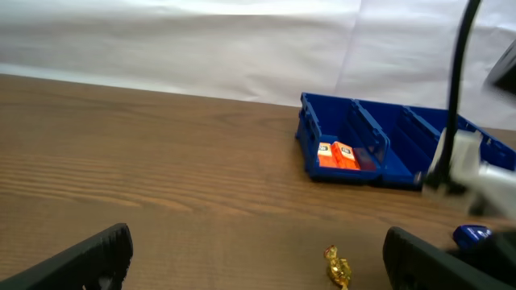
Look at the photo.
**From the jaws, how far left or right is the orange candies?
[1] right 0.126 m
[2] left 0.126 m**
[1]

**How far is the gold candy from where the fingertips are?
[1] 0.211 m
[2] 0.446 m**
[1]

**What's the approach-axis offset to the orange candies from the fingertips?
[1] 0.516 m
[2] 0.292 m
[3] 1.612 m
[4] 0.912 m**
[2]

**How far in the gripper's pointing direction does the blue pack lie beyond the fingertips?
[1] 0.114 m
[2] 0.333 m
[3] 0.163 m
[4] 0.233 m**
[3]

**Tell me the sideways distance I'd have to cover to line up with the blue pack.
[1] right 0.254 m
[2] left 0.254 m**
[1]

